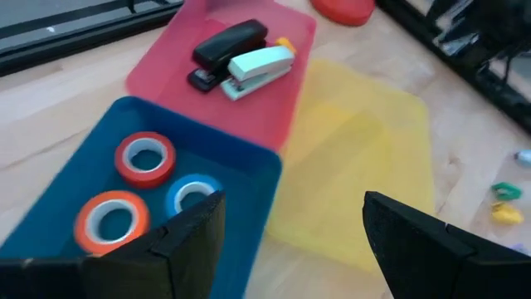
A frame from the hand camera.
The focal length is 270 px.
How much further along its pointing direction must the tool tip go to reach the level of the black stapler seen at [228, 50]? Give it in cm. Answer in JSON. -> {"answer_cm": 29.3}
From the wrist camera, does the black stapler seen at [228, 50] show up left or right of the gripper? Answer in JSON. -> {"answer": "left"}
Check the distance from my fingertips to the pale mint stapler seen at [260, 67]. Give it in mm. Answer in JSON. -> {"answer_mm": 294}
